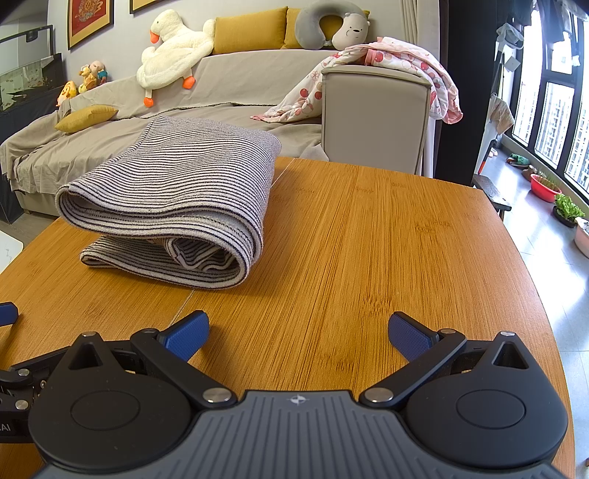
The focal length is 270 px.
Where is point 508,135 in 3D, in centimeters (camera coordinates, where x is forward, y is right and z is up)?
(249.4, 266.8, 146.7)

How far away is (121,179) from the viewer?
169mm

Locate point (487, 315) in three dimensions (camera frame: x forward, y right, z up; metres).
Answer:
(0.154, 0.132, -0.045)

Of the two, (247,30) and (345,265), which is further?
(247,30)

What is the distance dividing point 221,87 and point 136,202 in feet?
4.08

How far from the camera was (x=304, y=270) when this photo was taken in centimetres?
19.2

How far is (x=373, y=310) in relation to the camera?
163mm

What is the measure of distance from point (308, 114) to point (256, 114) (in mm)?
243

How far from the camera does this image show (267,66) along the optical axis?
40.66 inches

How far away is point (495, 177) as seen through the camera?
1.81 metres

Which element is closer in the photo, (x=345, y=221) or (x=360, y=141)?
(x=345, y=221)

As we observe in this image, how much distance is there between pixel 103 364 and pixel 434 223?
0.27 metres

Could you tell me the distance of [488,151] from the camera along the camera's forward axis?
3.793ft

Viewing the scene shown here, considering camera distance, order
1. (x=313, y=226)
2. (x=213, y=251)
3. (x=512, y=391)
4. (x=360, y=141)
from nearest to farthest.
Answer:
(x=512, y=391), (x=213, y=251), (x=313, y=226), (x=360, y=141)

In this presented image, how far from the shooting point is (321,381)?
128 mm

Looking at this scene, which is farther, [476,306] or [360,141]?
[360,141]

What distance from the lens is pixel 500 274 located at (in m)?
0.18

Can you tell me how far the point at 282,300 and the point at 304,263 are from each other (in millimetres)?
38

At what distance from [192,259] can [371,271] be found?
122mm

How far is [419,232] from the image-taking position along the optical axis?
0.748 ft

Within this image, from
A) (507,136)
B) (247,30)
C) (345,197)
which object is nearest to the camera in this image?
(345,197)

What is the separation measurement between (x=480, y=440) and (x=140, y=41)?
211.2cm

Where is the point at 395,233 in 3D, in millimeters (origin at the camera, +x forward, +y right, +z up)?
(227, 84, 15)
